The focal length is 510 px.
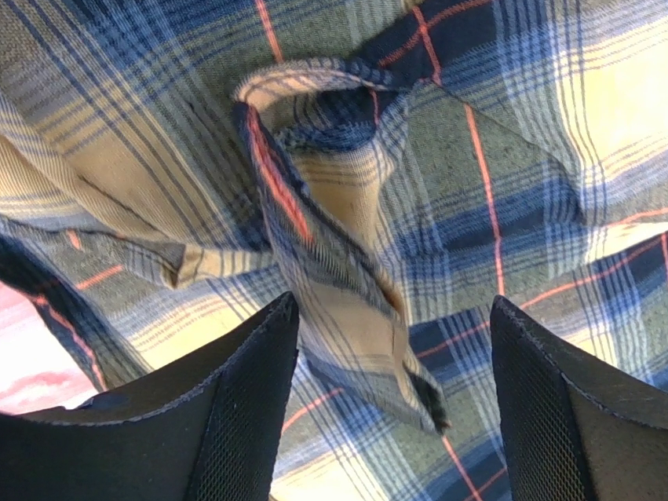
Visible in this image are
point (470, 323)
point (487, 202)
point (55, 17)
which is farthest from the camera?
point (470, 323)

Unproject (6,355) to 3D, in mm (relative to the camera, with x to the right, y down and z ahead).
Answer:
(-123, 40, 208)

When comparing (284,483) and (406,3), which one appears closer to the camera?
(406,3)

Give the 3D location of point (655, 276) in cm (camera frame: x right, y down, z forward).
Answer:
(15.6, 1.3, 23.0)

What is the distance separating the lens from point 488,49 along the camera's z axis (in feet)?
0.454

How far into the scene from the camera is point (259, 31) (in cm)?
12.9

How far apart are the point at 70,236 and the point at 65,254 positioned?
0.012m

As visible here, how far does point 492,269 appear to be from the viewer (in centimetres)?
18.6

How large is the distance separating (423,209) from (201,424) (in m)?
0.109

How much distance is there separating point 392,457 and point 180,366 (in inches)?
7.97

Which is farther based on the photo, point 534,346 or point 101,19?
point 101,19

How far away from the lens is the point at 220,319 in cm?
20.4

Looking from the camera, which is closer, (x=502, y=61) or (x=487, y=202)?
(x=502, y=61)

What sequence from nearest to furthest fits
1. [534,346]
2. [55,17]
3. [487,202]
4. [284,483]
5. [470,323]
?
[534,346] < [55,17] < [487,202] < [470,323] < [284,483]

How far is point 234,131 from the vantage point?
0.137 m

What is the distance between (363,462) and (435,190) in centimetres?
16.5

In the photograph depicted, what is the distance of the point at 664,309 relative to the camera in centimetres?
24.2

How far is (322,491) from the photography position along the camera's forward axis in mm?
269

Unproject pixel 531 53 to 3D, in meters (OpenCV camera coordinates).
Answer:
(0.058, -0.058, 0.142)

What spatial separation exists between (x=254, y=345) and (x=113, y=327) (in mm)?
114

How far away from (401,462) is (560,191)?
0.565 feet

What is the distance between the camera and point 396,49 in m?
0.136

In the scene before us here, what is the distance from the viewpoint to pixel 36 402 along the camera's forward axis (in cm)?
22.2
